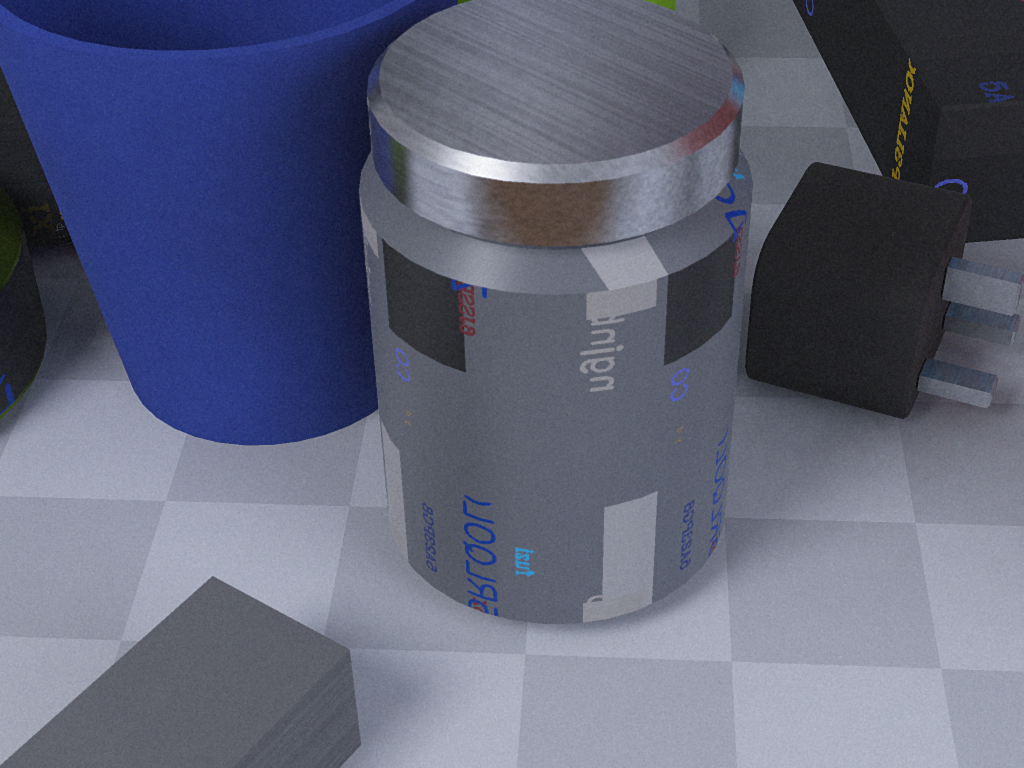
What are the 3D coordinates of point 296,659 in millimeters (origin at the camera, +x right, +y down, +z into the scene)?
(-34, 44, 270)

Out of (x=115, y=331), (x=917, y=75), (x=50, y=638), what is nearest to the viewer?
(x=50, y=638)

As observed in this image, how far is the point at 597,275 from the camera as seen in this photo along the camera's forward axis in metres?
0.254

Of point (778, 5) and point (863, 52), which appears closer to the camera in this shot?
point (863, 52)

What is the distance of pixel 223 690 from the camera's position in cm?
26.6

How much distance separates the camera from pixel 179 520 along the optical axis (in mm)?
330

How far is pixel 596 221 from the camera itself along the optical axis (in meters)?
0.249

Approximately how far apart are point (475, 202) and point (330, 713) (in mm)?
87

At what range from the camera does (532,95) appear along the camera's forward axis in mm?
260

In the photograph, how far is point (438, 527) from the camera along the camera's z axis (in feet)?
0.969

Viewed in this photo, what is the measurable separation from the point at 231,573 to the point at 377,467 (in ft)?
0.128

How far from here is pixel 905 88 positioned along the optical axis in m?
0.396

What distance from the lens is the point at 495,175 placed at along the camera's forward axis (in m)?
0.245

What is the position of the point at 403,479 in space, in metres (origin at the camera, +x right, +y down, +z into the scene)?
(-0.019, 0.017, 0.298)

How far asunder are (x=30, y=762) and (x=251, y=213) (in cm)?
10.2

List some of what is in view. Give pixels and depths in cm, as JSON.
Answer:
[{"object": "jar", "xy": [556, 299], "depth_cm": 25.4}]

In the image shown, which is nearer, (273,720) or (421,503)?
(273,720)

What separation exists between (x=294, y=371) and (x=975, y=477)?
0.448ft
